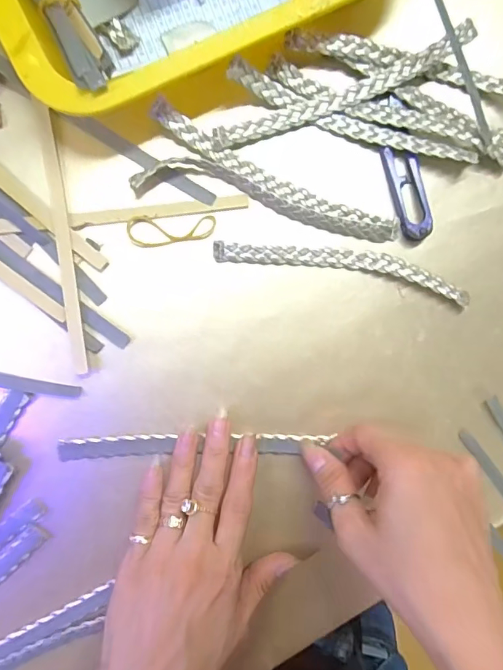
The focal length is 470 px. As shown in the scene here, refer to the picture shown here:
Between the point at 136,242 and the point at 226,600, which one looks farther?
the point at 136,242

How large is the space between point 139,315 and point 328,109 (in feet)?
0.583

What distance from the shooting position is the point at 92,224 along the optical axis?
28.8cm

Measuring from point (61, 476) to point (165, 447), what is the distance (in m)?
0.065

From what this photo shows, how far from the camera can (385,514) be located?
0.240 m

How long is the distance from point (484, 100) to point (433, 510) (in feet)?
0.886

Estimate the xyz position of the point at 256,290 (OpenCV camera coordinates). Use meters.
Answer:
(0.003, -0.029, 0.300)

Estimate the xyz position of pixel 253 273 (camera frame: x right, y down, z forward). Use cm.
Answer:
(0.1, -3.9, 29.9)

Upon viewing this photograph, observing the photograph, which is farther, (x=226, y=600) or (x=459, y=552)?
(x=226, y=600)

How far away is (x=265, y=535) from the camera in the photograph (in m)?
0.304

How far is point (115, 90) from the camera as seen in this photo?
250 mm

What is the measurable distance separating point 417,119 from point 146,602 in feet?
1.091

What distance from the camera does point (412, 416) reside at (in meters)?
0.313

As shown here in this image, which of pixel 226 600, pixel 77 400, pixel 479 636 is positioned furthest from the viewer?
pixel 77 400

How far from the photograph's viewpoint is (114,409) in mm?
292

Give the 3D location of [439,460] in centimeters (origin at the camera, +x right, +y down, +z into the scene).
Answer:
(9.9, 6.6, 24.7)

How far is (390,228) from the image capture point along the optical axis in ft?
0.991

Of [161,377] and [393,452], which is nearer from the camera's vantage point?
[393,452]

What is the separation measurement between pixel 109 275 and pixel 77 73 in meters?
0.110

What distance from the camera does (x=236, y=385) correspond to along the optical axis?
300 mm

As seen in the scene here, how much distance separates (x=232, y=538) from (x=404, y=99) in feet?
0.972

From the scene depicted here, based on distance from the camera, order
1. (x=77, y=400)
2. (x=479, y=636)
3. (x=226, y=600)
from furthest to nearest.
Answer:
1. (x=77, y=400)
2. (x=226, y=600)
3. (x=479, y=636)

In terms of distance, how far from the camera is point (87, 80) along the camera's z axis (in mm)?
245
